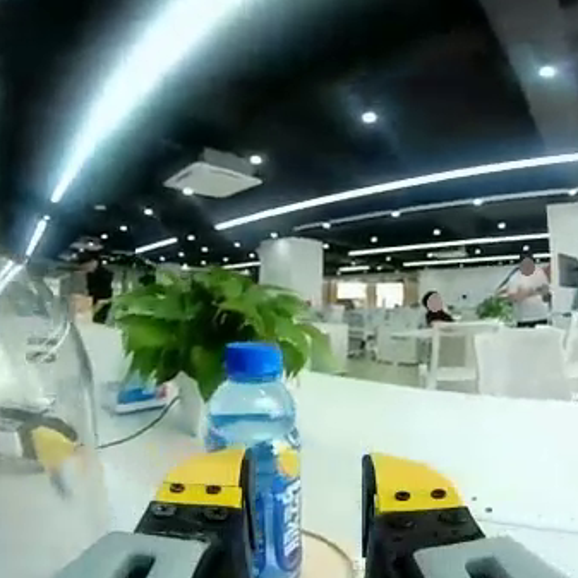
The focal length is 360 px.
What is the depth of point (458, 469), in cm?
46.9
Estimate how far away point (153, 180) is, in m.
4.190
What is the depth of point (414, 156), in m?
3.803
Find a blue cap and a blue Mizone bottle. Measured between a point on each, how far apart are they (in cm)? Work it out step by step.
Blue cap: at (249, 361), depth: about 22.8 cm
Blue Mizone bottle: at (252, 409), depth: about 22.4 cm
Offset in the image plane: about 3.2 cm
Depth offset = 22.8 - 22.4 = 0.4 cm
Total distance = sqrt(offset in the image plane^2 + depth offset^2) = sqrt(3.2^2 + 0.4^2) = 3.2 cm
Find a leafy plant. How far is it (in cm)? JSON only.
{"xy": [180, 319], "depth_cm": 51.6}
